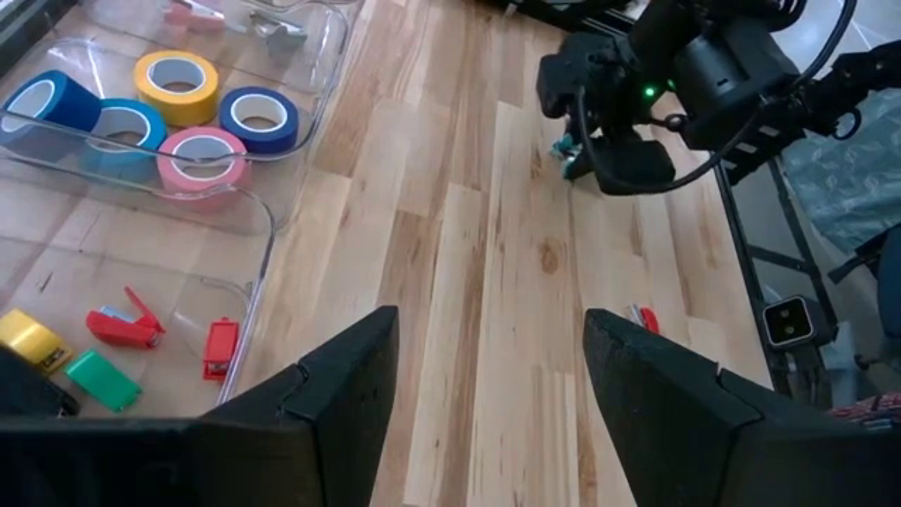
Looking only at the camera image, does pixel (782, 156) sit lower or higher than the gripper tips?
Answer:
higher
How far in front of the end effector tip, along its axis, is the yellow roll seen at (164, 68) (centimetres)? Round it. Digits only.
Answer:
31
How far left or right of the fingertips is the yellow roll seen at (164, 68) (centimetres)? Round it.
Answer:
25 left
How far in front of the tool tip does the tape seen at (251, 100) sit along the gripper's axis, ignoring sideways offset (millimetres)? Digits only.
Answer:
311
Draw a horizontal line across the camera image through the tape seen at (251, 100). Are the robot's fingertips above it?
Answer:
no
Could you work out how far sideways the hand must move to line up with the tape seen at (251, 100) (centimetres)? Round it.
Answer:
18 left
